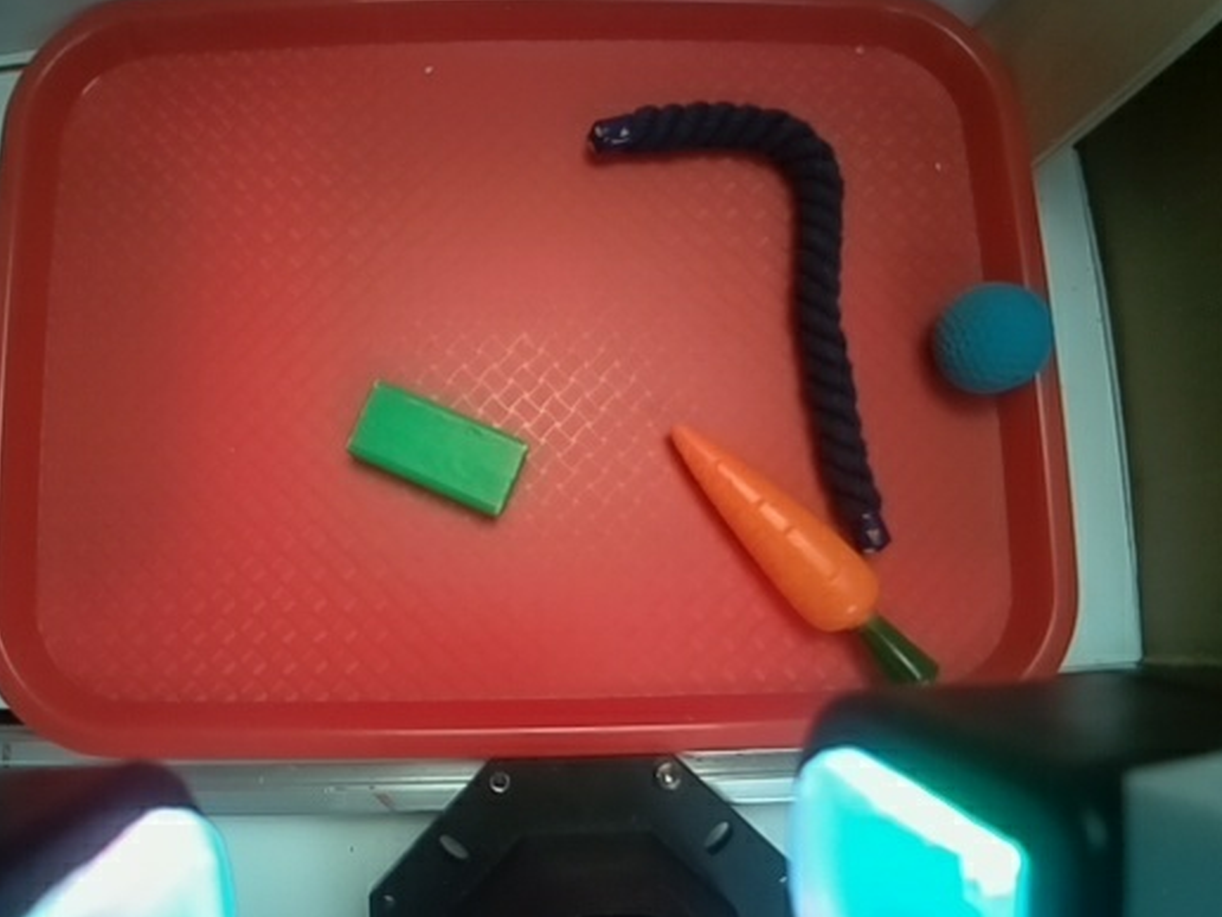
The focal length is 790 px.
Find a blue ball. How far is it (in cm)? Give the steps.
Location: (988, 337)
Edge pixels: (934, 340), (1052, 340)
Size in the image = 1052 - 934 = 118 px
Physical size ≈ 4.2 cm
Distance from the camera = focal length * physical size / size in the image = 790 * 4.2 / 118 = 28.1 cm
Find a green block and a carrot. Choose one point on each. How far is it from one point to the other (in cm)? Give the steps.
Green block: pixel (436, 446), depth ≈ 28.6 cm
Carrot: pixel (775, 531), depth ≈ 28.5 cm
Difference in the image plane ≈ 12.8 cm
Depth difference = 28.6 - 28.5 = 0.1 cm
Straight-line distance = sqrt(difference in the image plane^2 + depth difference^2) = sqrt(12.8^2 + 0.1^2) = 12.8 cm
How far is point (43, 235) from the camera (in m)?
0.297
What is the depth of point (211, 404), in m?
0.296
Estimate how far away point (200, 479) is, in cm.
29.4
